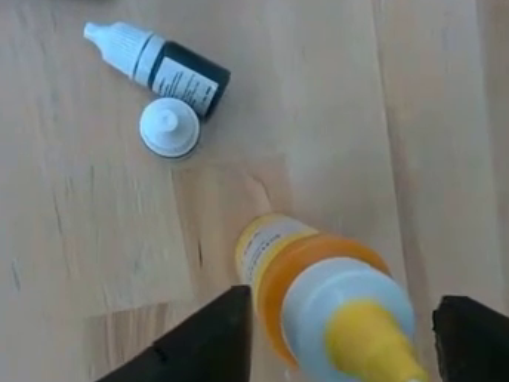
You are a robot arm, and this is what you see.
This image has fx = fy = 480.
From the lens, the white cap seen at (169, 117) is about 13.8 cm away.
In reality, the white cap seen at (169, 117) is 1.7 cm wide.
